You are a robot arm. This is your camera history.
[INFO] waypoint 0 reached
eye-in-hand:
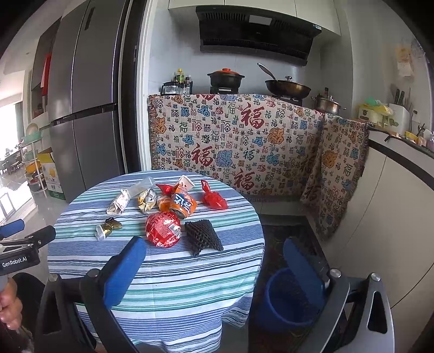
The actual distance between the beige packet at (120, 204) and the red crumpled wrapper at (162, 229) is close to 161 mm.
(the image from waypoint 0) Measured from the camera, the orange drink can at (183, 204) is 422 mm away.
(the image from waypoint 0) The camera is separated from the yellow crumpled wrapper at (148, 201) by 435 mm.
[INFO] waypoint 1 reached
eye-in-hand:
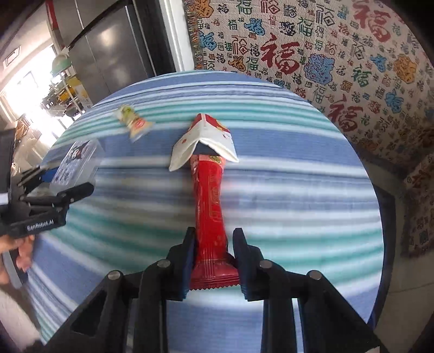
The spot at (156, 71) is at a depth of 484 mm.
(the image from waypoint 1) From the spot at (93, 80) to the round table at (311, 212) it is 1203 mm.
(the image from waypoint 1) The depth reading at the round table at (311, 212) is 133 mm.
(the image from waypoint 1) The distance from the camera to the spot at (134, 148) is 192 mm.
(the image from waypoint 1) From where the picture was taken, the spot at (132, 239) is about 135 mm away.
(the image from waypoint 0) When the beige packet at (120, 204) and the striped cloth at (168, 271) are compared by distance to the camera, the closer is the striped cloth.
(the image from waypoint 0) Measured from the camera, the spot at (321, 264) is 70 mm away.
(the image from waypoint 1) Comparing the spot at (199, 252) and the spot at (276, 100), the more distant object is the spot at (276, 100).
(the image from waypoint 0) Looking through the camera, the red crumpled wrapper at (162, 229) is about 344 mm away.
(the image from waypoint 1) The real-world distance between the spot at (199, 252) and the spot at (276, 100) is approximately 240 mm.
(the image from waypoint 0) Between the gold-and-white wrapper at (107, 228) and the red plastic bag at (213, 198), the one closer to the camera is the gold-and-white wrapper.
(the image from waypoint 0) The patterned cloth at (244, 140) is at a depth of 787 mm.
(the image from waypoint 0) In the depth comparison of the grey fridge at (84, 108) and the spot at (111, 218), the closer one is the spot at (111, 218).
